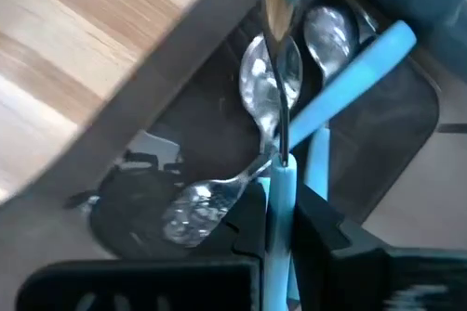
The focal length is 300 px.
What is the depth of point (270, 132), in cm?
15.3
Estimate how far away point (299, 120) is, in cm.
14.9
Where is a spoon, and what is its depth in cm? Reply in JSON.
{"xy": [258, 89], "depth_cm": 15.0}
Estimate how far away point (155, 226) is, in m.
0.153
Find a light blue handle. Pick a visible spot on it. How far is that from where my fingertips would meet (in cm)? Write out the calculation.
Where the fingertips would meet: at (275, 196), depth: about 10.9 cm
Light blue handle: at (380, 57), depth: about 14.9 cm
Forward = object depth - fingertip depth = 14.9 - 10.9 = 4.0 cm
Right of the fingertips: about 5.6 cm
Down from the fingertips: about -6.2 cm
Total distance = sqrt(forward^2 + right^2 + down^2) = sqrt(4.0^2 + 5.6^2 + (-6.2)^2) = 9.3 cm
